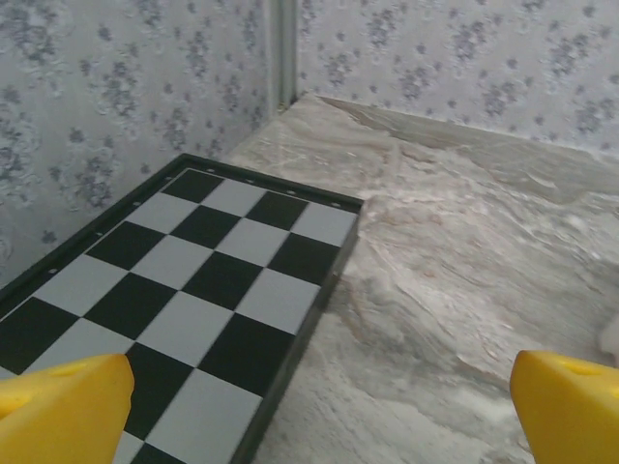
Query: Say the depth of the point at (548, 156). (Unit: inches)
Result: Around 18.2 in.
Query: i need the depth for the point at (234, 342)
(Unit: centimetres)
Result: Maybe 21.4 cm.
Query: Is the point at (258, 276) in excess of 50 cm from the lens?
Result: no
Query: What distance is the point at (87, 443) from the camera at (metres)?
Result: About 0.077 m from the camera.
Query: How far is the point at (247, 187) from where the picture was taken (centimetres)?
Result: 32.5 cm or so.
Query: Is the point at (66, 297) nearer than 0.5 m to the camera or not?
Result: yes
